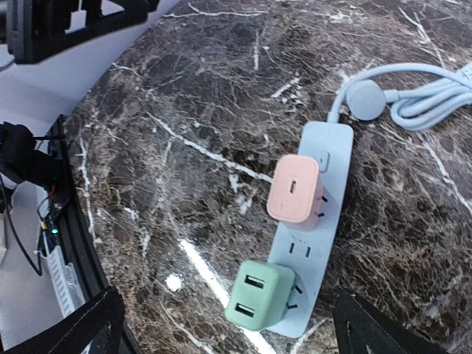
The pink charger plug at (296,195), left of the hand or right of it? Answer: Right.
Is the green plug at (256,307) sitting left or right of the fingertips? Answer: Right.
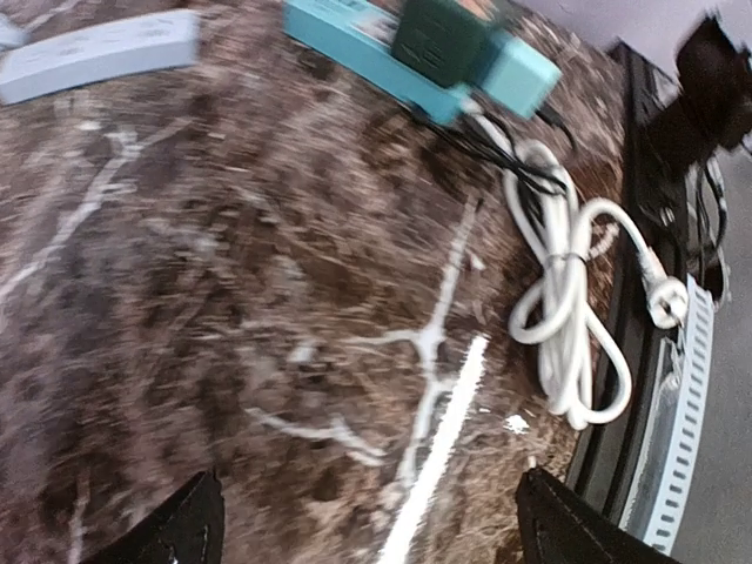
The white power strip at (155,41), left of the hand or right of it? Answer: Left.
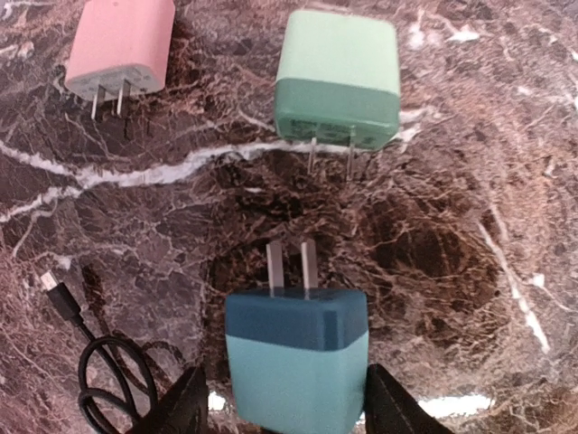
The square dark green socket block, left of the hand or right of it? Answer: Right.
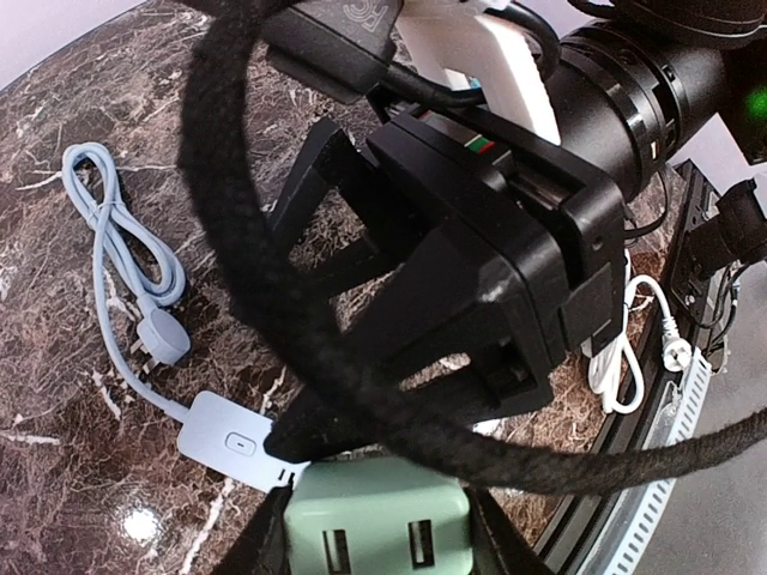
The plug at (163,336), left of the hand or right of it? Answer: Left.
